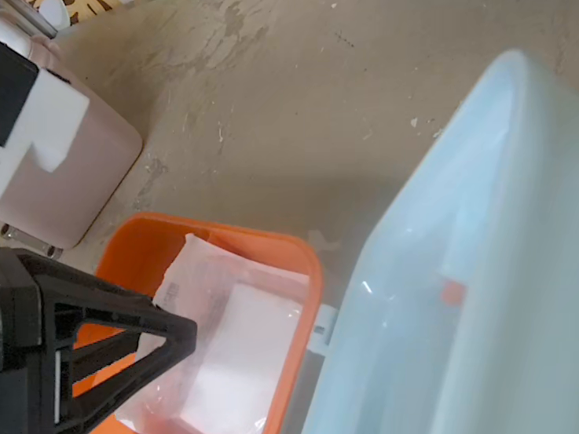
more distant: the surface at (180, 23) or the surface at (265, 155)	The surface at (180, 23).
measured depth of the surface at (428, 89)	41.7 cm.
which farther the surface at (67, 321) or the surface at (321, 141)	The surface at (321, 141).
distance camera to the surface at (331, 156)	43.7 cm.
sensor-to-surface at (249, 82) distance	53.2 cm.
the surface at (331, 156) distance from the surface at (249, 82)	14.4 cm.
